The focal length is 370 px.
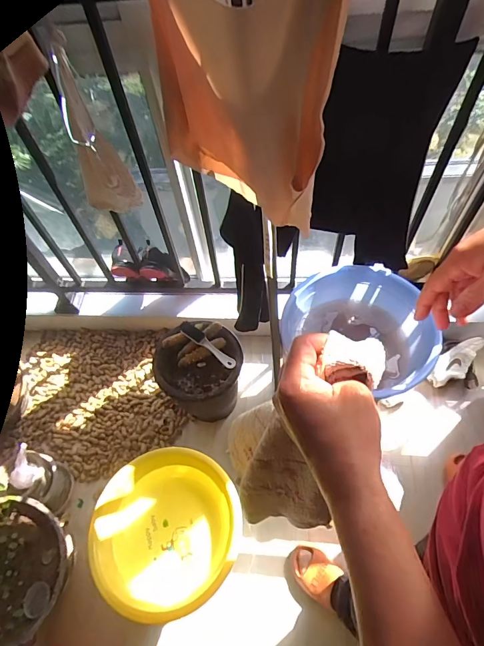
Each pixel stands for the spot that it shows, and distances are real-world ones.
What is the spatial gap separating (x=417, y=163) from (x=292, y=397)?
808mm

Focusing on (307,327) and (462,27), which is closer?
(462,27)

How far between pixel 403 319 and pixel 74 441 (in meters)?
1.163

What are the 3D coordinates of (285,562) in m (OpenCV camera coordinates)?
(0.123, 0.683, 1.068)

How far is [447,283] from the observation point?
1.204 feet

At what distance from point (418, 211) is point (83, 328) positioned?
129.3cm

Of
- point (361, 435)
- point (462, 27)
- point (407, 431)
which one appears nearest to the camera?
point (361, 435)

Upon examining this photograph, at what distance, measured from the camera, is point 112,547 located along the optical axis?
87.5cm

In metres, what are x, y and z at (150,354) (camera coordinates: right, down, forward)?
(-0.362, 0.125, 1.478)

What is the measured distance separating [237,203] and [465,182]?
0.619 m

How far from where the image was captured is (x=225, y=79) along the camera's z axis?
43.4 cm

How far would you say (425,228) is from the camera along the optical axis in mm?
1264

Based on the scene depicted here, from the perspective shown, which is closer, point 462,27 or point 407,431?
point 462,27

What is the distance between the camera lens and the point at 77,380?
1429 mm

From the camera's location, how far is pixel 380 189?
0.908 m

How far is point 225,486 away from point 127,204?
758mm

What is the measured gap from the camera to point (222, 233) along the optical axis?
2.404 ft

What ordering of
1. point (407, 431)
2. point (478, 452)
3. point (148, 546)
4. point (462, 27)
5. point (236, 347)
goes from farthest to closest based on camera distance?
point (407, 431) → point (236, 347) → point (148, 546) → point (462, 27) → point (478, 452)

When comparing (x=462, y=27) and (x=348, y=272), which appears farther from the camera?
(x=348, y=272)

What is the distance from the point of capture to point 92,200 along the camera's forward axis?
37.52 inches

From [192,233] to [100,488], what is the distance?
0.879m

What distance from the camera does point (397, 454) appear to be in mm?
1214

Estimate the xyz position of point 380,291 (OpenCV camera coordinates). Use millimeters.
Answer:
(418, -94, 1131)
